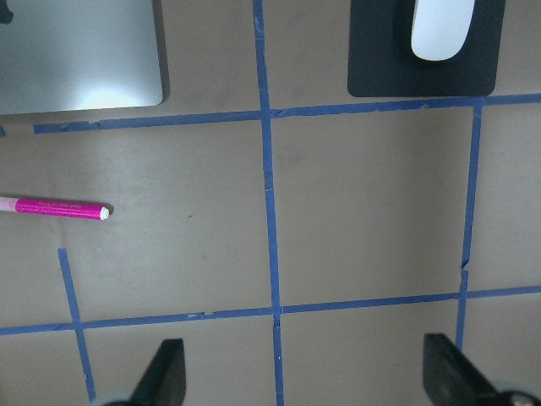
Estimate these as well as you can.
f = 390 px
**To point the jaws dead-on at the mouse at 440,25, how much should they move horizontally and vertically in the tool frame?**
right 15.8 centimetres, up 21.6 centimetres

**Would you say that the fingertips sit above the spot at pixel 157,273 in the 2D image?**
no

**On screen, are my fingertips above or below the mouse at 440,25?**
below

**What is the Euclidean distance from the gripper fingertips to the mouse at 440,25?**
roughly 36.9 centimetres

